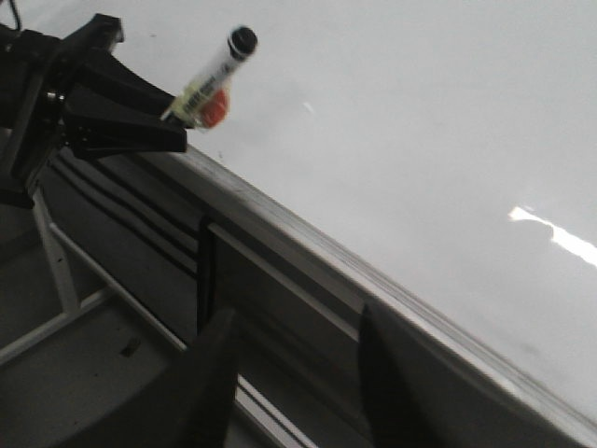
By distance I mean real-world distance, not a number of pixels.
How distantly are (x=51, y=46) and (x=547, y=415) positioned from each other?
1.261 feet

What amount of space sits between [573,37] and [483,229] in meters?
0.132

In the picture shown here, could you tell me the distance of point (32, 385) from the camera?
1.098 meters

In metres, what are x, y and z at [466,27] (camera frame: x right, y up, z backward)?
(0.114, 0.129, -0.319)

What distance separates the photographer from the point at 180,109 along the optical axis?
0.277m

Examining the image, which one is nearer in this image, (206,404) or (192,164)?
(206,404)

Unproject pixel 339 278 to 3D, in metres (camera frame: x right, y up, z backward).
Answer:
(0.029, -0.052, -0.366)

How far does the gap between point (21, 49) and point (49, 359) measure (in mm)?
1096

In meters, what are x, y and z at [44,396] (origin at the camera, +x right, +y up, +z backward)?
(-0.608, -0.429, -1.086)

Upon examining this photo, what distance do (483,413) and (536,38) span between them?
0.985 feet

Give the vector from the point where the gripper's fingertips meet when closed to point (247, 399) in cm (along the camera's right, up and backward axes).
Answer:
(-8.1, -24.1, -56.1)

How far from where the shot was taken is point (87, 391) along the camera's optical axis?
111.0cm

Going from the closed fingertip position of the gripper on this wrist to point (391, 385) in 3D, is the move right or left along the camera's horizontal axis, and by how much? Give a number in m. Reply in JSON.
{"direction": "right", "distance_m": 0.017}

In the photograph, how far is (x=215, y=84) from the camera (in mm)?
256

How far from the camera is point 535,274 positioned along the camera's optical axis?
0.299 m

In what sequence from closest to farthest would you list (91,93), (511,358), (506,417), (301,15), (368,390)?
(506,417)
(368,390)
(91,93)
(511,358)
(301,15)

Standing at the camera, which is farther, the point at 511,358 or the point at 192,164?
the point at 192,164

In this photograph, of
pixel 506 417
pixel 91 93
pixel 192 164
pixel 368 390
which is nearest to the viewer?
pixel 506 417

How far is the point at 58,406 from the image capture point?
3.525 feet

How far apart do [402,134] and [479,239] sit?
93mm

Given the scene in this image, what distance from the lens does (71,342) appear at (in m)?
1.185

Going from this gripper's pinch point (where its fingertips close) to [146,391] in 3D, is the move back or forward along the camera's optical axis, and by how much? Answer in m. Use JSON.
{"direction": "back", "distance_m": 0.042}

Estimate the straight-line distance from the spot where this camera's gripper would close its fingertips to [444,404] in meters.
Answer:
0.052

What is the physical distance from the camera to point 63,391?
110.1 centimetres

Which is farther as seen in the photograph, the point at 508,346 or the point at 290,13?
the point at 290,13

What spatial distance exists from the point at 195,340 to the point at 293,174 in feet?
0.960

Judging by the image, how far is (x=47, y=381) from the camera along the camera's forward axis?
111.2 centimetres
